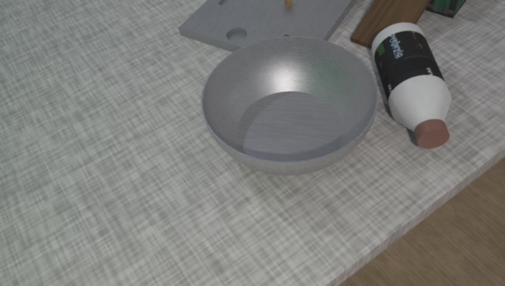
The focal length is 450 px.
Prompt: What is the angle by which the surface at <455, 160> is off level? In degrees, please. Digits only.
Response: 0

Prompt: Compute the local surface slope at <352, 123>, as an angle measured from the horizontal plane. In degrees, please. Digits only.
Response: 49

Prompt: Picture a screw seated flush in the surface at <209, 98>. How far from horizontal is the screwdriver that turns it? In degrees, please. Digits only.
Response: 15

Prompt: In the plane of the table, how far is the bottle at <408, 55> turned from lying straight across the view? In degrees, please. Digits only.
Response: 88

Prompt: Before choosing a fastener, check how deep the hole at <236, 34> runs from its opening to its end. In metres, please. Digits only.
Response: 0.006

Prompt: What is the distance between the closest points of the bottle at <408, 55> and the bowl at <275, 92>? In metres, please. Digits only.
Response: 0.023

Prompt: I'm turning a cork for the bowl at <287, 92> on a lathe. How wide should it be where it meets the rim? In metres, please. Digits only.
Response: 0.172

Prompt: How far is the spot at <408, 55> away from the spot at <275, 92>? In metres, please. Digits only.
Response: 0.151

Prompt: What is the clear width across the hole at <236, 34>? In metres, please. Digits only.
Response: 0.028

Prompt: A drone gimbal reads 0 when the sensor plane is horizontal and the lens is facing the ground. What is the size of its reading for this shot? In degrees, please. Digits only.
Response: 39

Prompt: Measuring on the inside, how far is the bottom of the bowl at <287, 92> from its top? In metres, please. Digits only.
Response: 0.055

